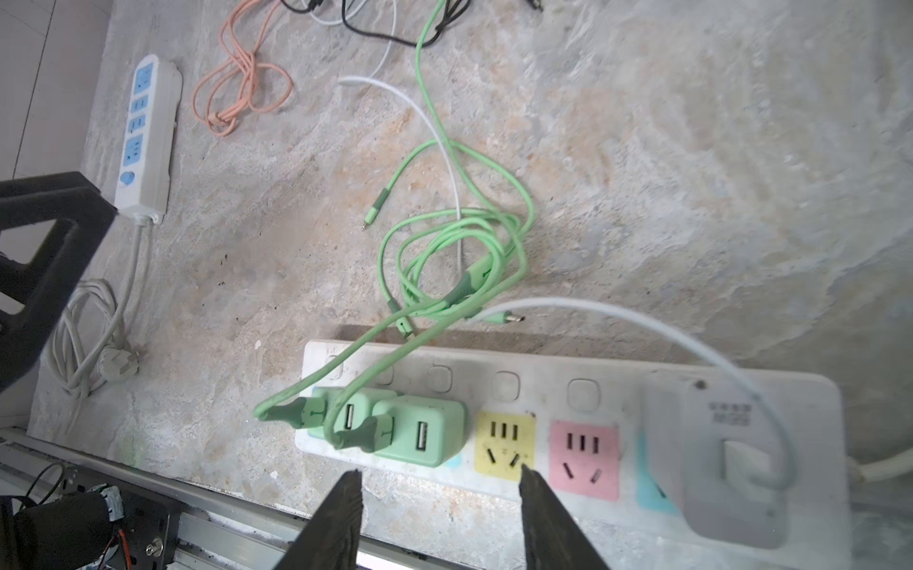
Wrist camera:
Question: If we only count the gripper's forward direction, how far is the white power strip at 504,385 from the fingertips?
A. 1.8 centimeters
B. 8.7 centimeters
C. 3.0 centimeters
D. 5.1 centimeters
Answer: B

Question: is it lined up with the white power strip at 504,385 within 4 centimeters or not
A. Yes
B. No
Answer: B

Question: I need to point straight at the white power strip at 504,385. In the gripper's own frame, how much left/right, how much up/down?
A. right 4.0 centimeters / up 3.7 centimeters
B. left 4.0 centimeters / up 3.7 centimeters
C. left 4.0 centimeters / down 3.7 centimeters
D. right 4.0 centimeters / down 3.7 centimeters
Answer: D

